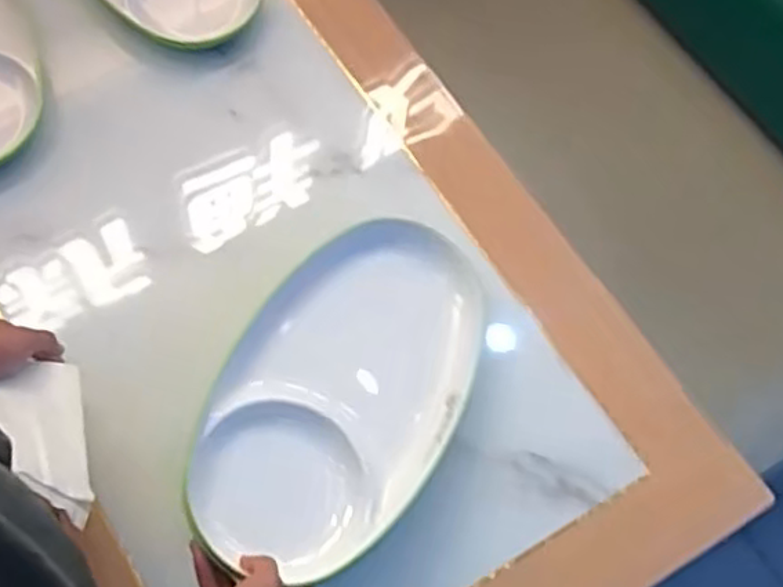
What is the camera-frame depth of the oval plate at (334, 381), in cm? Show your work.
Edges: (446, 239), (225, 572)
True size across the view ≈ 33.7 cm
Size in pixels = √((446 - 225)² + (572 - 239)²) = 400 px
Focal length ≈ 870 px
Distance from the camera = focal length · true size / size in pixels = 870 · 33.7 / 400 = 73.3 cm
